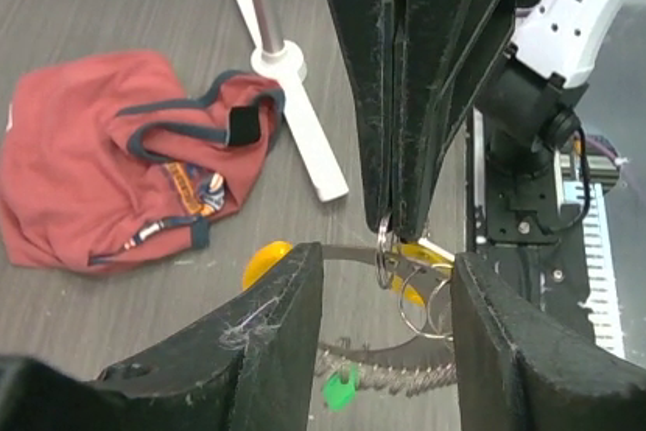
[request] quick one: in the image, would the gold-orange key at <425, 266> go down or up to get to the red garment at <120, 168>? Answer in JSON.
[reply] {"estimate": "up"}
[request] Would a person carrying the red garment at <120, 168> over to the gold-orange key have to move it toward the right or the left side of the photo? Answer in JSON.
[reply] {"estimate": "right"}
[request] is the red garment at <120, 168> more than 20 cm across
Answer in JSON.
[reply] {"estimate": true}
